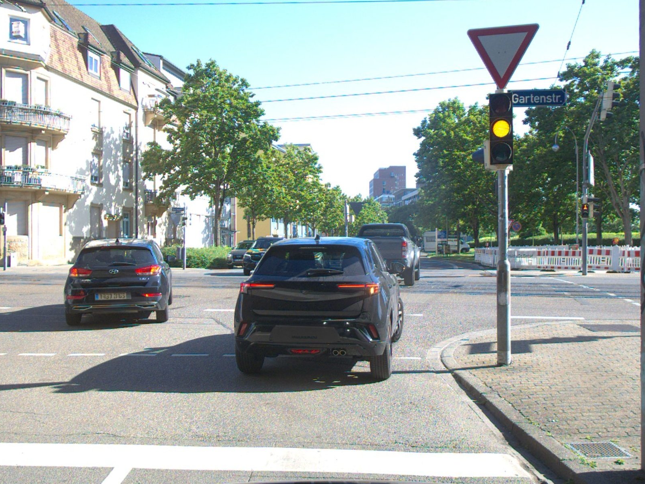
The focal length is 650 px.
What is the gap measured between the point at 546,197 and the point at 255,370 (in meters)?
52.4

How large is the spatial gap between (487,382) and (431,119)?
5476cm

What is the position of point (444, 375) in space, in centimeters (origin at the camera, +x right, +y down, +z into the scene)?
(141, 147, 758)

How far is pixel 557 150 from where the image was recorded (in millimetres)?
41582

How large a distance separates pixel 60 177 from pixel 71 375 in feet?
113

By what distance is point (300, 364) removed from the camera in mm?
7981

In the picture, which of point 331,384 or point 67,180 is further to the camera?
point 67,180

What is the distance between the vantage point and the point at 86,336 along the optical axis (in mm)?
10444

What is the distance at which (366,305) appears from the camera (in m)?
6.73

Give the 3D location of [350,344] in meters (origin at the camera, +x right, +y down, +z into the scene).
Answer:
(0.28, 1.00, 6.64)

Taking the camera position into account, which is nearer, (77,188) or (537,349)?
(537,349)

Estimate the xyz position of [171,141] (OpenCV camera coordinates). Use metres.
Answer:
(-10.50, -6.67, 45.14)

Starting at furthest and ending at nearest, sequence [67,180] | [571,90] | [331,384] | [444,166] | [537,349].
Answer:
[444,166] → [67,180] → [537,349] → [571,90] → [331,384]

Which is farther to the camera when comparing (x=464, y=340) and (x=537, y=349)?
(x=464, y=340)

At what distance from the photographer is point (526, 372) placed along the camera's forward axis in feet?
24.3

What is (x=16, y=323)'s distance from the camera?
1198cm

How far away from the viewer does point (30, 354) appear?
9.01 meters

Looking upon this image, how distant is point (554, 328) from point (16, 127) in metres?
32.9

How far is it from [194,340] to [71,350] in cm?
178

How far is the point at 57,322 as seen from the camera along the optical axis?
40.0 ft

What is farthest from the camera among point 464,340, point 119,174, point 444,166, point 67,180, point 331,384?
point 444,166

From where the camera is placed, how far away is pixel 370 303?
6746 millimetres

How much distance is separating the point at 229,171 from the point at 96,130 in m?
9.15
